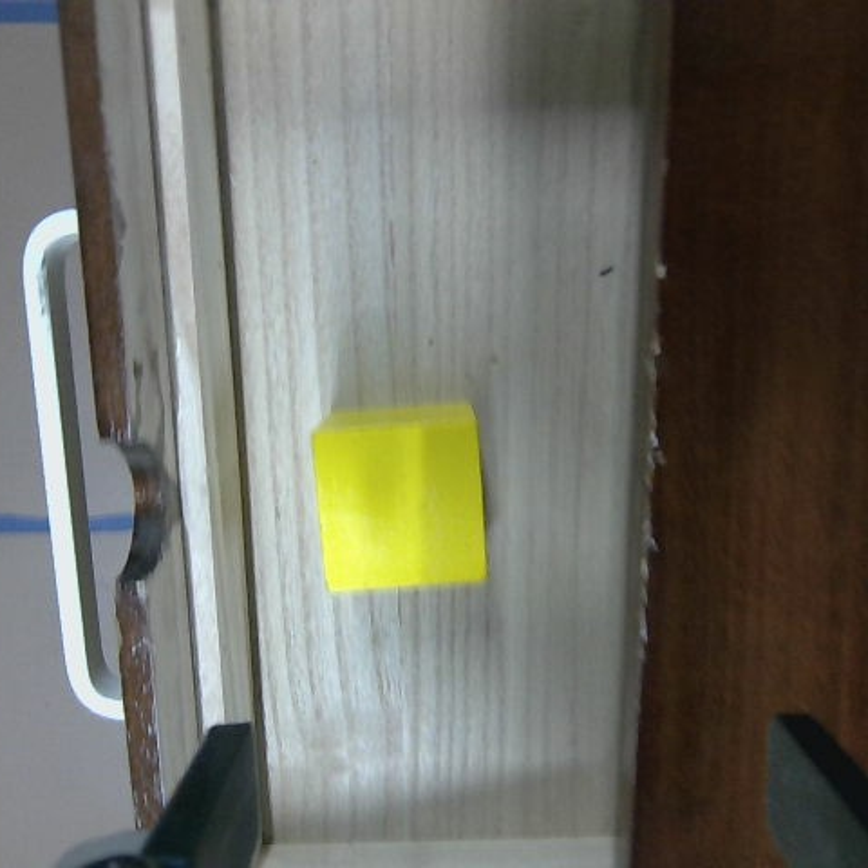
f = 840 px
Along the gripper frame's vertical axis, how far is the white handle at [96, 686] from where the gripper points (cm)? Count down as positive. 3.8
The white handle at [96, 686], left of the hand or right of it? left
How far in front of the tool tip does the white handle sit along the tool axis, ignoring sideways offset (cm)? 11.3
